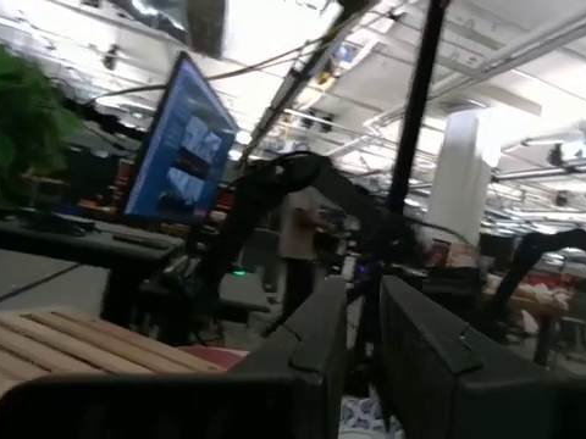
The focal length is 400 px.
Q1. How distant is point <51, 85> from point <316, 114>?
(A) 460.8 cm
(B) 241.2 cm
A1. (A)

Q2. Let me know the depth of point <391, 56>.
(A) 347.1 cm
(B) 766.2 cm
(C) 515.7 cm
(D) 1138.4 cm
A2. (A)

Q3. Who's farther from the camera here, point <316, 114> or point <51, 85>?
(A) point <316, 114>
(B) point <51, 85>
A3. (A)

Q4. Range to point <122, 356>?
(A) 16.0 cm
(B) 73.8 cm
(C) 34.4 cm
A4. (C)

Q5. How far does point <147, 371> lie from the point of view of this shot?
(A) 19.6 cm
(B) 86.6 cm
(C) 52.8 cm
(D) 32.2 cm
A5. (D)

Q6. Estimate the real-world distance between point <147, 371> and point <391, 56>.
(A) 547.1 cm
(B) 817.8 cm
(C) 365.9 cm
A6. (C)

